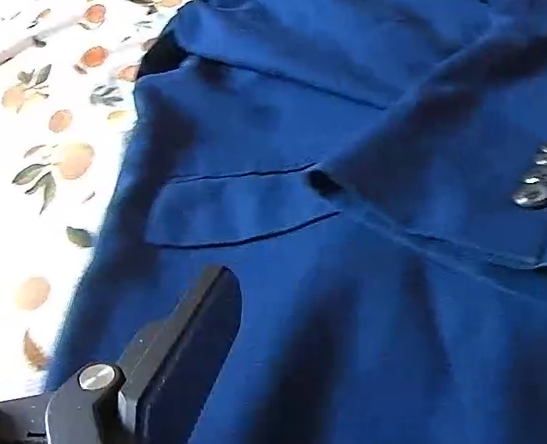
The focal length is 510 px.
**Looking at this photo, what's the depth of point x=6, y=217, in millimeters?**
251

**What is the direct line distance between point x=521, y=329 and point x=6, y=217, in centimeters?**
24.7

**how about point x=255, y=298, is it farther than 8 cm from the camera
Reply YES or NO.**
YES

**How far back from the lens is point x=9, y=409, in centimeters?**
8.2

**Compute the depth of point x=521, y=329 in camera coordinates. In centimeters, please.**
15.1

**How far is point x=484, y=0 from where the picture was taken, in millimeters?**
366

